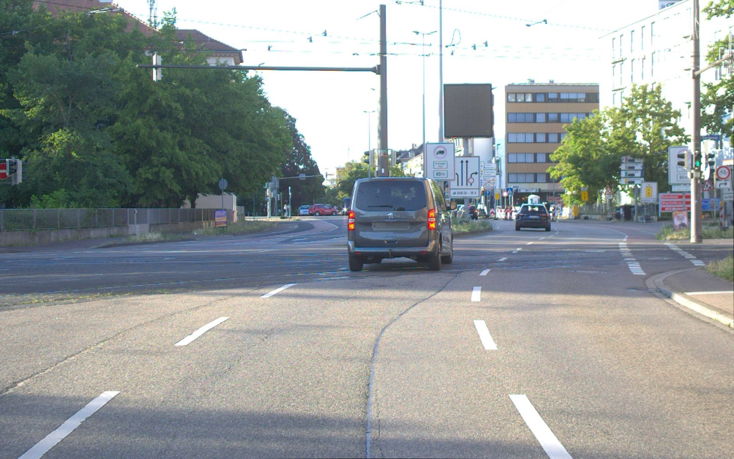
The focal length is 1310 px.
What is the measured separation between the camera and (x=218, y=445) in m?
7.90

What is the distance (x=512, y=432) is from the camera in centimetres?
829

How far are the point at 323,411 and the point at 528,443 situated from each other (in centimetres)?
171

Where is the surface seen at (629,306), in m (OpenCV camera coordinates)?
(3.61, 1.10, 17.86)

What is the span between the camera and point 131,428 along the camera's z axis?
8345 mm

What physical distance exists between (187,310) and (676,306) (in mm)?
6665

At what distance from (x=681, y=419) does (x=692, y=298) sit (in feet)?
34.6

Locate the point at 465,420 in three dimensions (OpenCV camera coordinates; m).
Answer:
(0.67, 1.30, 8.78)

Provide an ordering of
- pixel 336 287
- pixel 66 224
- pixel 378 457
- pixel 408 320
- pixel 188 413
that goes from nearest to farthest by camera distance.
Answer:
pixel 378 457, pixel 188 413, pixel 408 320, pixel 336 287, pixel 66 224

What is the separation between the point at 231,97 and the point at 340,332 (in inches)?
2424

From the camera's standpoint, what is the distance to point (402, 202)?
25.5 m

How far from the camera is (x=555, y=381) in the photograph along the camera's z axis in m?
10.5

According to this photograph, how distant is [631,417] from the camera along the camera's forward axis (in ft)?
29.5

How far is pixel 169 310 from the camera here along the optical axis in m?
16.4

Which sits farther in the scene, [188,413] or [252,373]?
[252,373]

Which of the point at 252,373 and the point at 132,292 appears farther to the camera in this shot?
the point at 132,292

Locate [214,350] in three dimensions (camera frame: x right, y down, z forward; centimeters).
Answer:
(-142, 118, 1237)

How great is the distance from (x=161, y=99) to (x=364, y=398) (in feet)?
203

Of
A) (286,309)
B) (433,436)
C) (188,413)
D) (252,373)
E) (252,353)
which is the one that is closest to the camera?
(433,436)

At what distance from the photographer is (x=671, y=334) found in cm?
1430

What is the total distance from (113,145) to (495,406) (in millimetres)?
62239

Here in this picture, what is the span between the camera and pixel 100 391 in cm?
981

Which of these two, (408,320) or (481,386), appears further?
(408,320)
